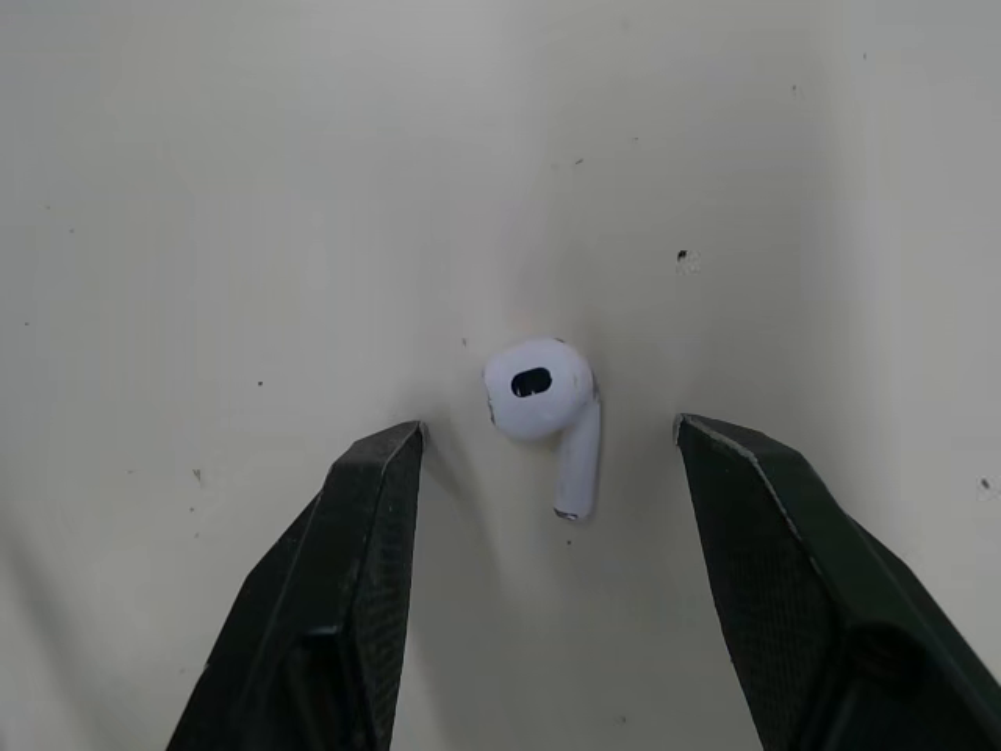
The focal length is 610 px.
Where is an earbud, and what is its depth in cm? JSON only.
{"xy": [540, 382], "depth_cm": 9.7}
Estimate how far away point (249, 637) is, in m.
0.060
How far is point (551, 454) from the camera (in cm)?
10.4
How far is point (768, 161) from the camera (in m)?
0.096
